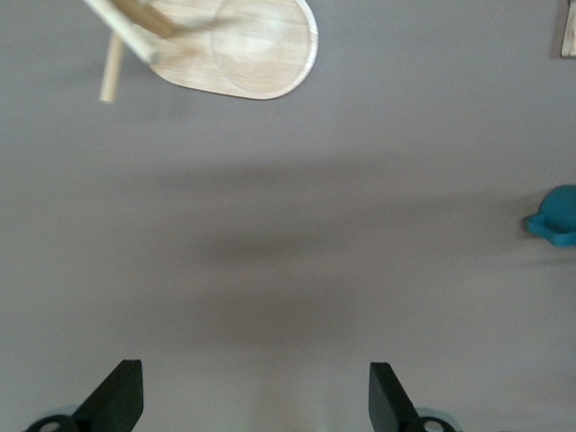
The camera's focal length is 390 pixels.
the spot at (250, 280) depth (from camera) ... 22 inches
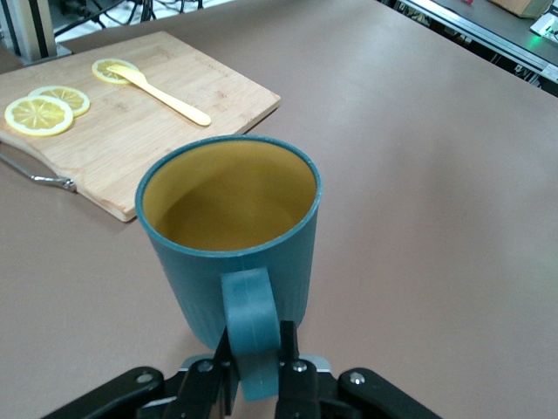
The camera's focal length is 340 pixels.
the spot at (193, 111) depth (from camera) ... 17 inches
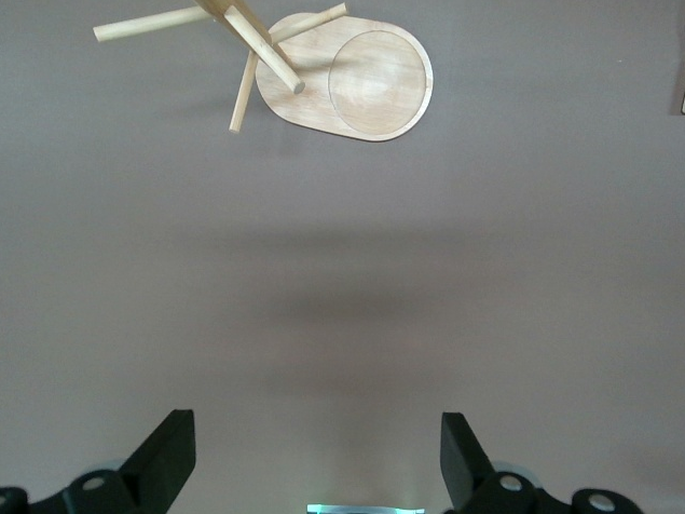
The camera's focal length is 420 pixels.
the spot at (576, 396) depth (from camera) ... 24 inches
